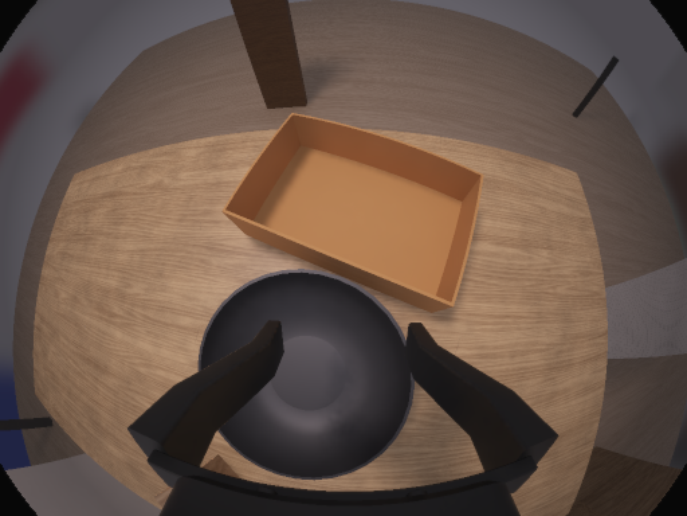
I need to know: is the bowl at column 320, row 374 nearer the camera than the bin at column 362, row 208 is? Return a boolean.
true

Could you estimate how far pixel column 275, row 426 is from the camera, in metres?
Roughly 0.20 metres.

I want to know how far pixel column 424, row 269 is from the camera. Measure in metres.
Looks like 0.24 metres.

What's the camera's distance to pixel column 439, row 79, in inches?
It's about 59 inches away.

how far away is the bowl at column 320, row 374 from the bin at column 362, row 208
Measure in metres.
Somewhere around 0.18 metres.

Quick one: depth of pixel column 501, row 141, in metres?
That's 1.31 metres.

